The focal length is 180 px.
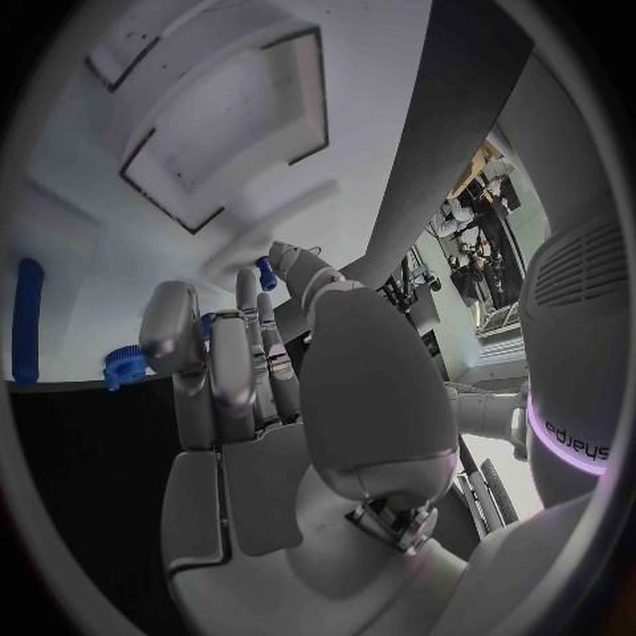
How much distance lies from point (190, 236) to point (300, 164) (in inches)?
2.79

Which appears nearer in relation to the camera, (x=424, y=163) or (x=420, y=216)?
(x=424, y=163)

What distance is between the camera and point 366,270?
358mm

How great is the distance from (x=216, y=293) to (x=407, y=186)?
20.9 cm

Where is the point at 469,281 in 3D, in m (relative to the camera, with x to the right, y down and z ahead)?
(2.560, -0.472, 2.231)

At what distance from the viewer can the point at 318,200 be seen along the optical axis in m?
0.11

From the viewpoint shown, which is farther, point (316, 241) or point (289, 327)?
point (289, 327)

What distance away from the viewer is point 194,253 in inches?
3.83

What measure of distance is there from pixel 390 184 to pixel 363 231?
2.21 inches

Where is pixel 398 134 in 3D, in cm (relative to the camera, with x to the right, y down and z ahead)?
(5.7, -9.8, 8.7)

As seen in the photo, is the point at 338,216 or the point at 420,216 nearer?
the point at 338,216

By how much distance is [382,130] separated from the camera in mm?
82

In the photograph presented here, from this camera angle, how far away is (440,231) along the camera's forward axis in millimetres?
1853

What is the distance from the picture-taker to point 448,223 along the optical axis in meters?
1.78

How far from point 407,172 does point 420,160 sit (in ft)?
0.05

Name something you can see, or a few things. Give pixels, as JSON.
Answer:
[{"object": "long blue bar", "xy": [25, 341]}]

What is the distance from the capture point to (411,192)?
169mm

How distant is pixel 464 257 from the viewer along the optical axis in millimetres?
2250
